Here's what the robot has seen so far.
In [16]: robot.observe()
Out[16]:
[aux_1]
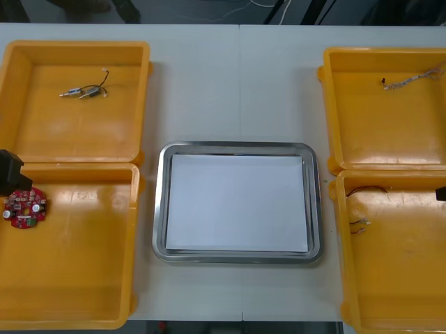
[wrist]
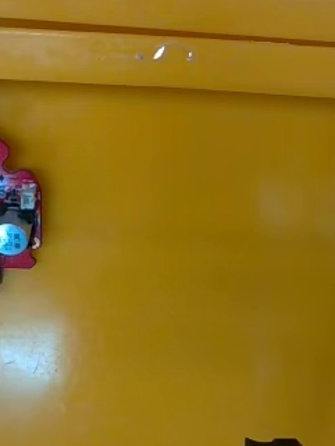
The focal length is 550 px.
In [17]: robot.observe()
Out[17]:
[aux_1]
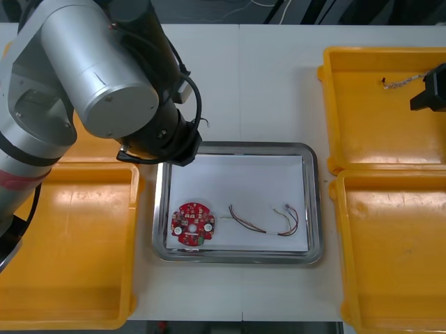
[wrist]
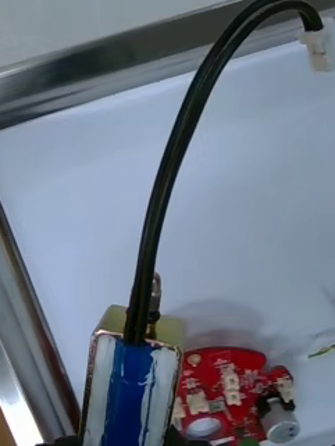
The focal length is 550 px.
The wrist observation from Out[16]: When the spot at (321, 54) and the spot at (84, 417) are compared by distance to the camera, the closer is the spot at (321, 54).
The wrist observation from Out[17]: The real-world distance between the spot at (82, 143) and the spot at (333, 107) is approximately 11cm.
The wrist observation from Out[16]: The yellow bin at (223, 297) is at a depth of 27cm.
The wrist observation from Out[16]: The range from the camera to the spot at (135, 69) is 16cm.
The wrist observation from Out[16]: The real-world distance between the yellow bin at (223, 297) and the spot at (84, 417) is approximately 10cm.
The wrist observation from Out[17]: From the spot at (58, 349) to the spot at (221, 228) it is 9cm.
